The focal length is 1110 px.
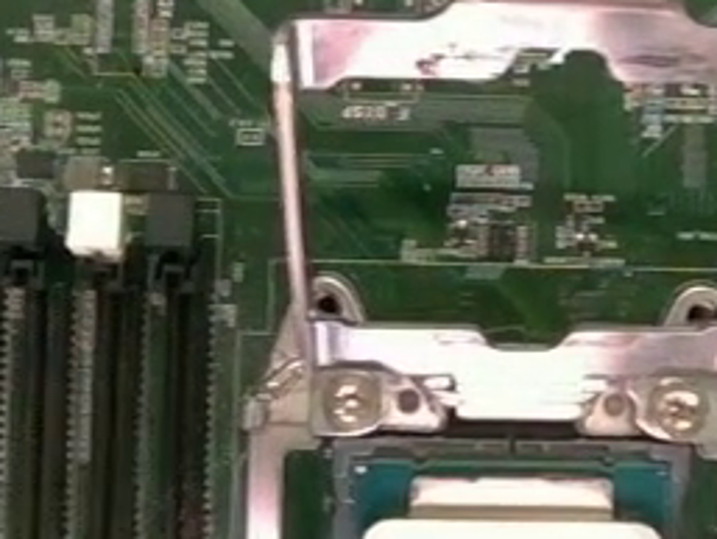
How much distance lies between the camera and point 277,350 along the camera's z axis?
16.5cm

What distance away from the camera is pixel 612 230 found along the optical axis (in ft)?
0.535

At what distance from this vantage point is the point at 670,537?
157 mm

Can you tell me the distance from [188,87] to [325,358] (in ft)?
0.146

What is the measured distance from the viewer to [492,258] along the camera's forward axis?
16.4 cm

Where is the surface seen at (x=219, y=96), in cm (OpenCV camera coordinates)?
(-2.1, -2.6, 16.4)

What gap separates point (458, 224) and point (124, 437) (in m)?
0.057

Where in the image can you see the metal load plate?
(562,48)

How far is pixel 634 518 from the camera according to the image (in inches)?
6.17

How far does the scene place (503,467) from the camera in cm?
16.0

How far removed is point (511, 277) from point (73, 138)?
68 mm

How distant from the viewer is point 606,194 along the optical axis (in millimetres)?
163

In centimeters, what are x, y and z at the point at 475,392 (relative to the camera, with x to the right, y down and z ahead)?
(1.7, 1.7, 16.0)

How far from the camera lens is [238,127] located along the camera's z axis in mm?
164

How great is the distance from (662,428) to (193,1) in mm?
93
